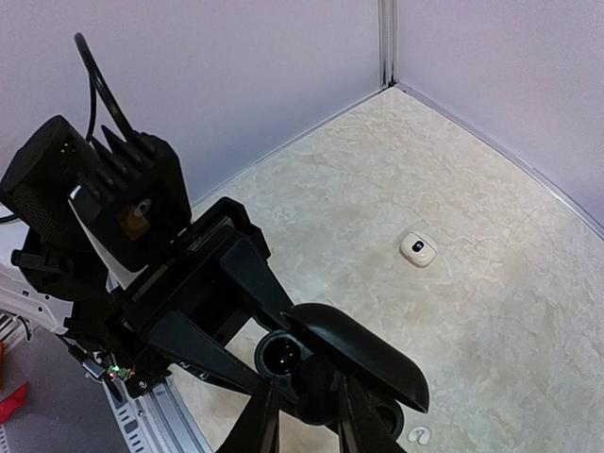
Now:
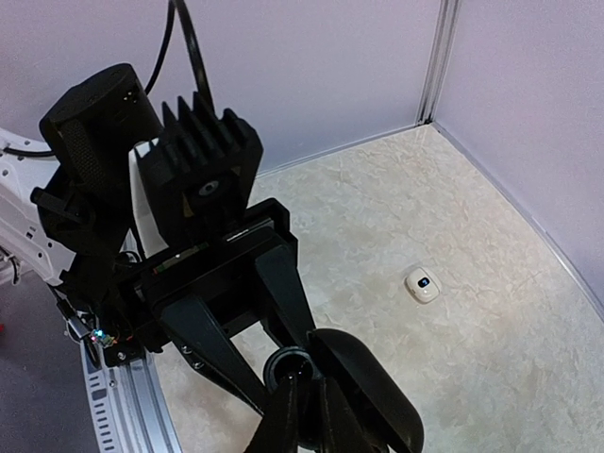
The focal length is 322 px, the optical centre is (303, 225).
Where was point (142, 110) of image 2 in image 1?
[82, 156]
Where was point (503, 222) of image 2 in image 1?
[487, 167]
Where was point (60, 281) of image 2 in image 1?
[66, 329]
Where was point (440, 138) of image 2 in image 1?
[407, 98]
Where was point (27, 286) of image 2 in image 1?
[41, 339]
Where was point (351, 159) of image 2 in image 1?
[322, 140]
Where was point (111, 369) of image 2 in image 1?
[137, 399]
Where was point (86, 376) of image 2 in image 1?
[115, 412]
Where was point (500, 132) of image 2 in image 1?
[465, 79]
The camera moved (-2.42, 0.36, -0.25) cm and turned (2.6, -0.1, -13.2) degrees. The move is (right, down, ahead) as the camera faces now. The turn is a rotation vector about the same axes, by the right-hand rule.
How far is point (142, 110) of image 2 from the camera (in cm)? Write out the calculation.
In image 1: (82, 156)
Lens distortion: too large to triangulate
Depth ≈ 15.4 cm
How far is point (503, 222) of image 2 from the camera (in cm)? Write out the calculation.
In image 1: (487, 167)
Lens distortion: too large to triangulate
Depth ≈ 53.7 cm
